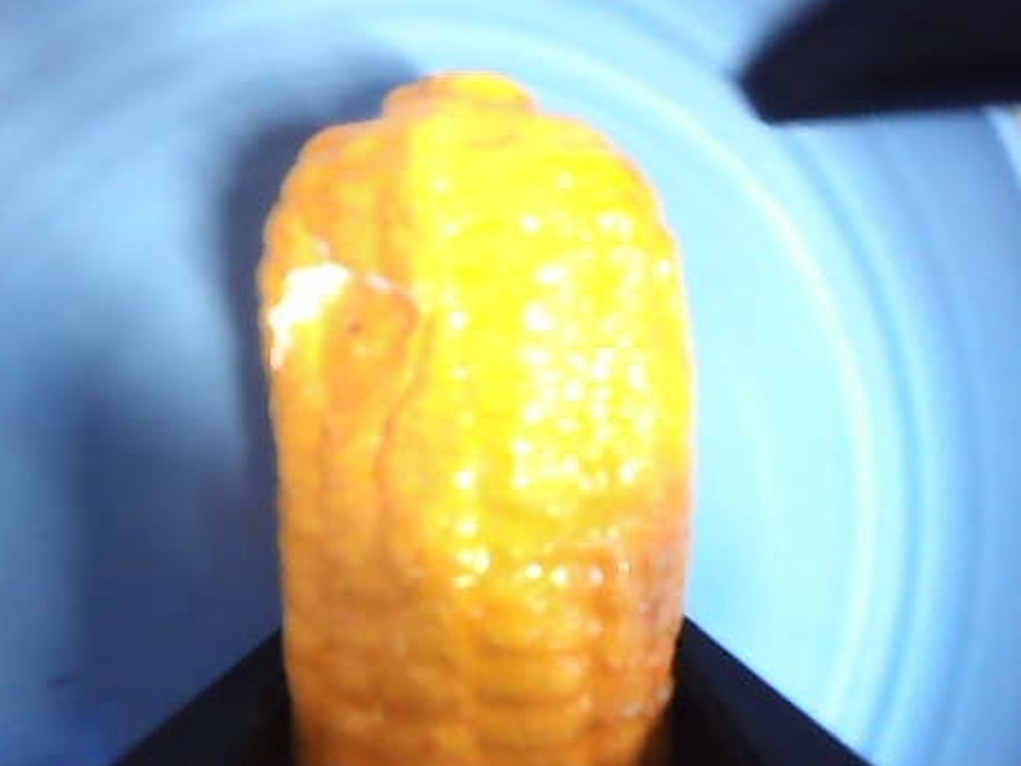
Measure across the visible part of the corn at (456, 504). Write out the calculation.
Physical size: about 4.1 cm
Opposite edges: (279, 511), (688, 497)
Size in the image = sqrt((688 - 279)^2 + (511 - 497)^2) = 409 px
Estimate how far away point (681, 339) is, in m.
0.103
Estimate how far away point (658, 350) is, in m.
0.098
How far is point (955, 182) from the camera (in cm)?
16.5
